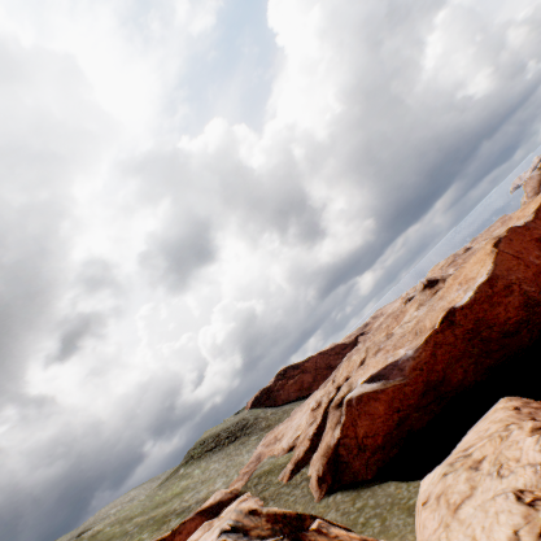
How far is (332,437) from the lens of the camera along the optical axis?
32643 mm

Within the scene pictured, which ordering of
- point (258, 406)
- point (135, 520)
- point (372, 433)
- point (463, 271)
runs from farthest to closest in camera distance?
1. point (258, 406)
2. point (135, 520)
3. point (463, 271)
4. point (372, 433)

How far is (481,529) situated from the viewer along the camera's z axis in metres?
14.7

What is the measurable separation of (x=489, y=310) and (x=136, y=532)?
44375mm

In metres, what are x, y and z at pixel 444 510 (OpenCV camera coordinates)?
(7.35, 10.31, 17.39)

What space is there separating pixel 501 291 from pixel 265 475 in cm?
2765

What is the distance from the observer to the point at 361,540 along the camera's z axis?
20402mm

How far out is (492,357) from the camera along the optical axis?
35.5 meters

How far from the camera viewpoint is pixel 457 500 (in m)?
17.4

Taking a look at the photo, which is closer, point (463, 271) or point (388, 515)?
point (388, 515)

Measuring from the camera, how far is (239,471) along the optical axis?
47.5 m

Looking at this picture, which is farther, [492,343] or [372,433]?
[492,343]

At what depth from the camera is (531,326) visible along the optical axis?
119ft

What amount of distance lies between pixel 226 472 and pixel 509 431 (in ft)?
133

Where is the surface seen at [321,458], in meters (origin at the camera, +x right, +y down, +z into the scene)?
(3.99, 15.30, 32.56)

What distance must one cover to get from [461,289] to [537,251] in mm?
8288

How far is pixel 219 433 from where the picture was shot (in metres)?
69.5

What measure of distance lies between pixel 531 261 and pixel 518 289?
4446mm

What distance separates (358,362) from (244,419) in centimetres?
3283

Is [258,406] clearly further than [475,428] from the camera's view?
Yes

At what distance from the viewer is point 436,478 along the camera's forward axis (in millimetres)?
19863

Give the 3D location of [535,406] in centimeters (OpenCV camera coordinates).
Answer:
(1519, 803, 2445)

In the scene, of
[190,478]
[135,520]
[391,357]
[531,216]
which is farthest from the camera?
[190,478]
